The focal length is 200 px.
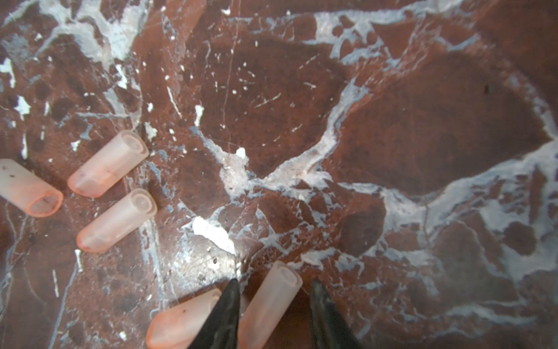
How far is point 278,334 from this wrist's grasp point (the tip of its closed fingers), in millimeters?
26

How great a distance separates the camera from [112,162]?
9.5cm

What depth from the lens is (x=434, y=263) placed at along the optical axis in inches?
3.53

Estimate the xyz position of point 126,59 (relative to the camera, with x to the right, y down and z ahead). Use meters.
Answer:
(-0.078, -0.059, 0.105)

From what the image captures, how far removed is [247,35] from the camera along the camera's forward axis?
97 mm

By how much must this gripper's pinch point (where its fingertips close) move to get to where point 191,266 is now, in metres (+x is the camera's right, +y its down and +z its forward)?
(-0.041, -0.006, 0.010)

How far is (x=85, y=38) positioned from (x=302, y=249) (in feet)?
0.52

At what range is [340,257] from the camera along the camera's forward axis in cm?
9.5

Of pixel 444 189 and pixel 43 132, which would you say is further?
pixel 43 132

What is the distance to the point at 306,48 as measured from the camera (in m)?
0.09

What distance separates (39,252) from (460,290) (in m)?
0.23

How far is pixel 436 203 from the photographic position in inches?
3.50

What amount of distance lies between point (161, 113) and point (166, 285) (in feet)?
0.28

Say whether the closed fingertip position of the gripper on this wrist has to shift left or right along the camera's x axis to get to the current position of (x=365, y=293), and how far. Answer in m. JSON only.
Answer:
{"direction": "right", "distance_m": 0.046}

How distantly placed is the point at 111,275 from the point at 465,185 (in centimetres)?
18.5

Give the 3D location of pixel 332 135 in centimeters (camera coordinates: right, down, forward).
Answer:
(2.9, -1.8, 9.4)

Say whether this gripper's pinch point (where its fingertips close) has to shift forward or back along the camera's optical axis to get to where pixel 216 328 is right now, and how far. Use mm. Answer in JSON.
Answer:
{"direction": "back", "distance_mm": 30}

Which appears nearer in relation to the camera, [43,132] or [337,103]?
[337,103]

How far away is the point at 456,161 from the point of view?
8.7 cm

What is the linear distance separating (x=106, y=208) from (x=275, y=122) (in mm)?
104

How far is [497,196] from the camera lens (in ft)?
0.28

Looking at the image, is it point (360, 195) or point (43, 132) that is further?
point (43, 132)

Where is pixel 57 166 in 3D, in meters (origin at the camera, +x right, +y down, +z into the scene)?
(-0.123, -0.005, 0.113)

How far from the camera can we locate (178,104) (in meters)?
0.10

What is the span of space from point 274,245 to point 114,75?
0.12 m
